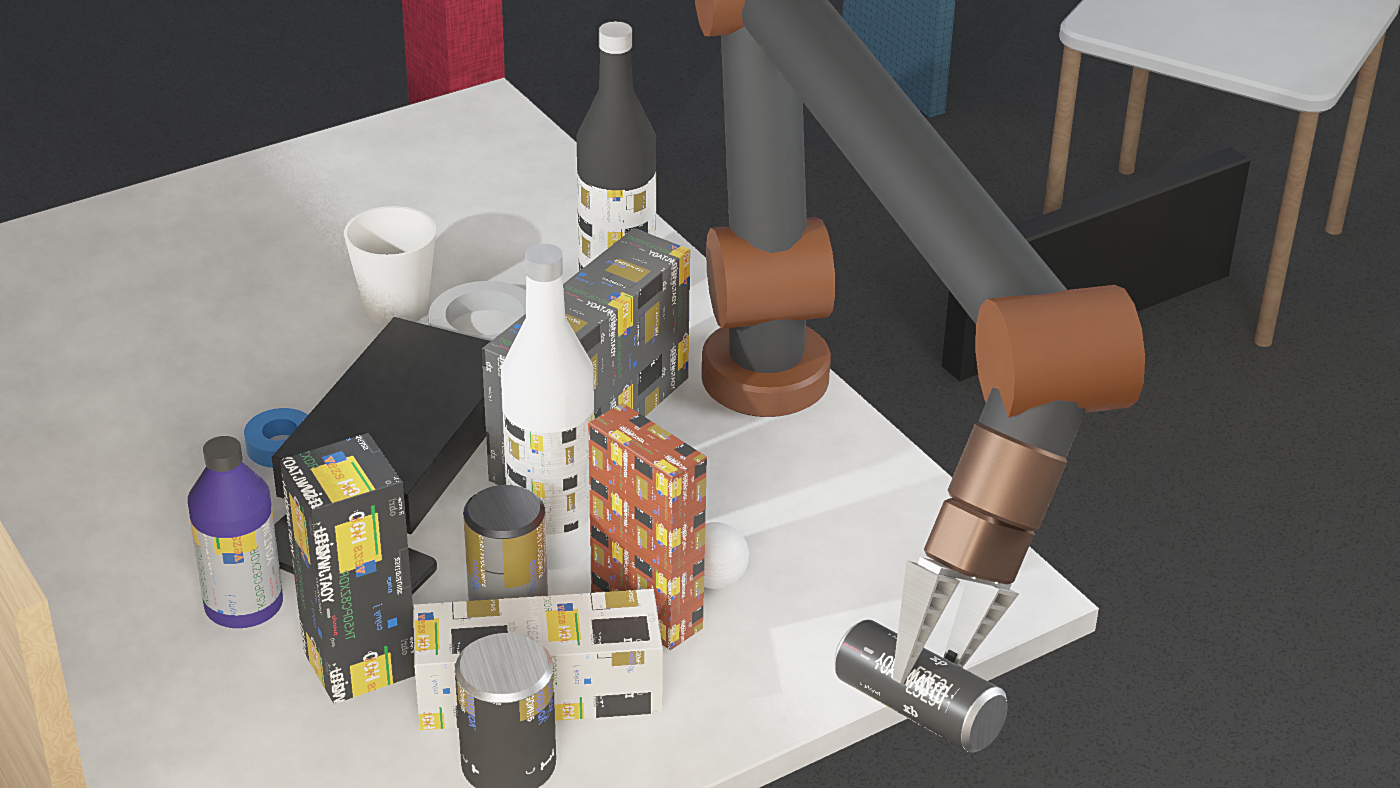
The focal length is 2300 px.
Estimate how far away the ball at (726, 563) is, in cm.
192.9
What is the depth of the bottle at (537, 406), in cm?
189.1
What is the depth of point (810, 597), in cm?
195.4
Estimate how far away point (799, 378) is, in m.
2.142
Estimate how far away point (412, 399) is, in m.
2.087
